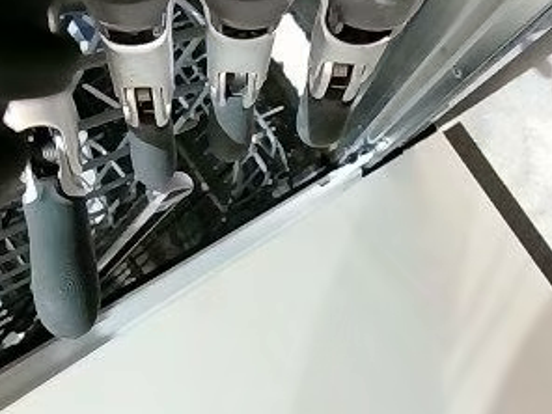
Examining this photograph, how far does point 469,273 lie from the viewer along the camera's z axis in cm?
69.7

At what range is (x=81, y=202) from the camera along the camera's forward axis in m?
0.170

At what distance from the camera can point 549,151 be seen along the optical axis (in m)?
0.826

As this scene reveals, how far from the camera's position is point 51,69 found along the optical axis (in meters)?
0.058

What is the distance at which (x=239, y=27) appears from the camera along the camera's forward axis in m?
0.148

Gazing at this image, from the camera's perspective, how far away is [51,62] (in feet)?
0.191

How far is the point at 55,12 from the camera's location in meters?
0.061
